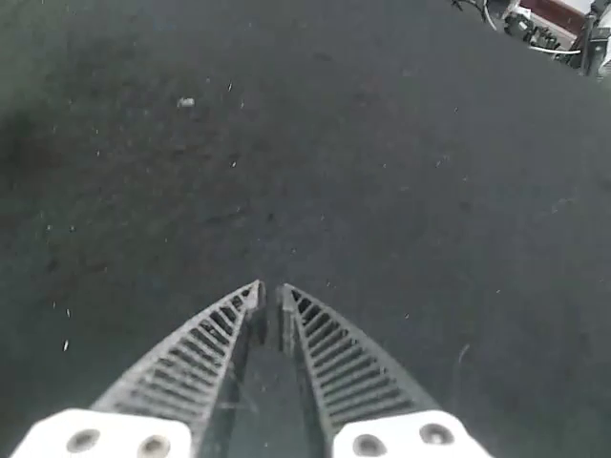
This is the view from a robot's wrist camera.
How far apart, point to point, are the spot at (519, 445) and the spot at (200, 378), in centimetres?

~26.5 cm

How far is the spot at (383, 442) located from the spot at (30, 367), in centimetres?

~24.8 cm

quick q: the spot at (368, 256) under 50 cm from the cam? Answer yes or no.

yes

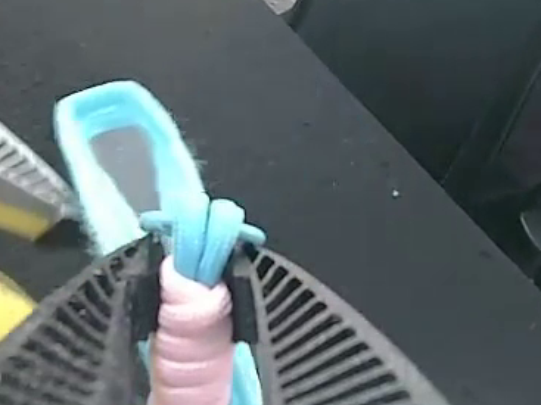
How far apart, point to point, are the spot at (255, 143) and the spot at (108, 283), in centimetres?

~38.8 cm

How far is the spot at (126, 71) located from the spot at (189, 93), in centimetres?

~5.1 cm

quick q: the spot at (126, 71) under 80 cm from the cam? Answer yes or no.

yes

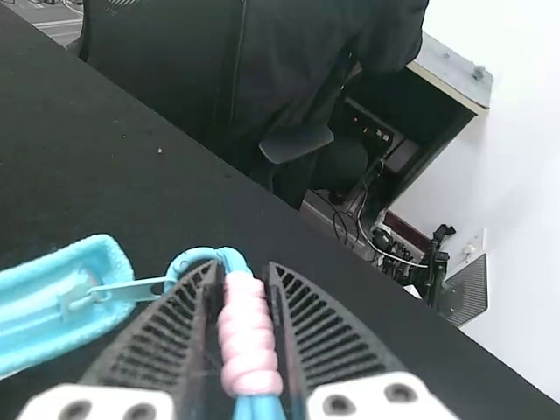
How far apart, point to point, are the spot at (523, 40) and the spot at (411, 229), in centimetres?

~67.4 cm

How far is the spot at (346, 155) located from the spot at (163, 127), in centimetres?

~79.2 cm

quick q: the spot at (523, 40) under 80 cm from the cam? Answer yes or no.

no

